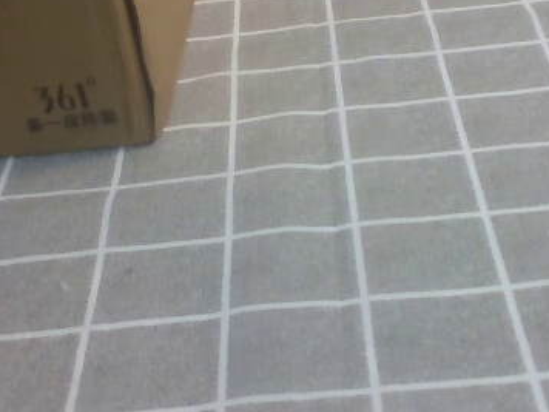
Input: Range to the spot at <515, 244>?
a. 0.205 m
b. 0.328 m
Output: b
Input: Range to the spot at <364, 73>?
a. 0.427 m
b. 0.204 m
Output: a
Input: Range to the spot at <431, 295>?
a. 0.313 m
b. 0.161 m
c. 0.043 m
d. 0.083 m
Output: a
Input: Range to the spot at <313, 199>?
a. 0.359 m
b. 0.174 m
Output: a
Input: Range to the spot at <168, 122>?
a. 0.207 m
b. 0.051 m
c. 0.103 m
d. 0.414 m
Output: d
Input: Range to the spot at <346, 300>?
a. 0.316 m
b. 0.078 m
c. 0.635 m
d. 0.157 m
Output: a
